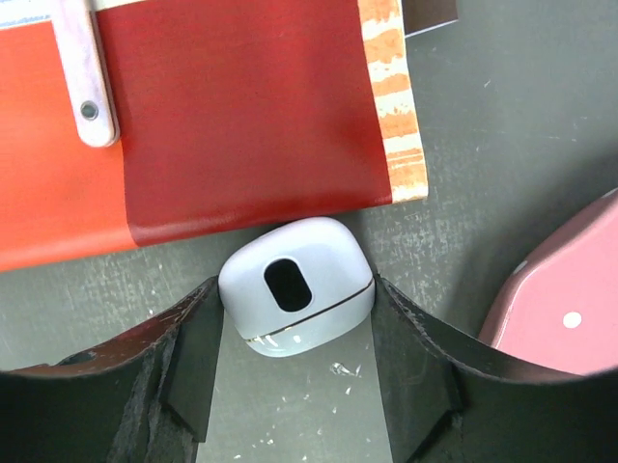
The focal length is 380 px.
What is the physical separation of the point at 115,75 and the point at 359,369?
14.7 cm

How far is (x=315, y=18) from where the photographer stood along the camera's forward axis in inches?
4.79

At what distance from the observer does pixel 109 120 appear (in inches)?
5.06

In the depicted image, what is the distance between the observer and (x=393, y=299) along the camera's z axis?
117 mm

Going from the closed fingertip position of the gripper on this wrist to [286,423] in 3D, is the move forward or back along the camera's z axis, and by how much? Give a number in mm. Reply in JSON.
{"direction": "forward", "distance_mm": 19}

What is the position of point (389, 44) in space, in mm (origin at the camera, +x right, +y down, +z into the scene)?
(25, -58, 115)

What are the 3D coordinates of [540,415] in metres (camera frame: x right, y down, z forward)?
(0.029, 0.023, 0.047)

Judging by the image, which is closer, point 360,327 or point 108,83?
point 108,83

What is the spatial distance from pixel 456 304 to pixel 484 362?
0.281 ft

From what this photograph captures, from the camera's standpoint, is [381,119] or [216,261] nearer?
[381,119]

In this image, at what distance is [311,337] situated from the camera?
0.442 ft

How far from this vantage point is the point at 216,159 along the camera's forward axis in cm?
13.2

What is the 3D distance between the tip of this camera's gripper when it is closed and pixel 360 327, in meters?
0.032

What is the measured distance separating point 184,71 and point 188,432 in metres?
0.111

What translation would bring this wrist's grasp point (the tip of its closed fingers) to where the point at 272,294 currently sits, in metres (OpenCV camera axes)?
(-0.009, 0.001, -0.018)

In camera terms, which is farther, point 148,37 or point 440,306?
point 440,306

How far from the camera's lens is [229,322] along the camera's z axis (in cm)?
15.6

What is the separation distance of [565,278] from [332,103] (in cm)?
10.7

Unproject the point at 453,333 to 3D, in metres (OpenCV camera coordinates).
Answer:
(0.035, 0.024, 0.092)

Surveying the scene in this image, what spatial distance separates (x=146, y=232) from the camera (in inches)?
5.30

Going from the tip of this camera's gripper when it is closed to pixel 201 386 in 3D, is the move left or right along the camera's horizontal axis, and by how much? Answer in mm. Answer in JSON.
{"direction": "left", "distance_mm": 27}

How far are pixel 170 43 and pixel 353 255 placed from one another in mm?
95

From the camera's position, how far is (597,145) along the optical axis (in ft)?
0.456

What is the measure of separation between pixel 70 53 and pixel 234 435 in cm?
16.3

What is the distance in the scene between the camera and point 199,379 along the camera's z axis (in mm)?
105
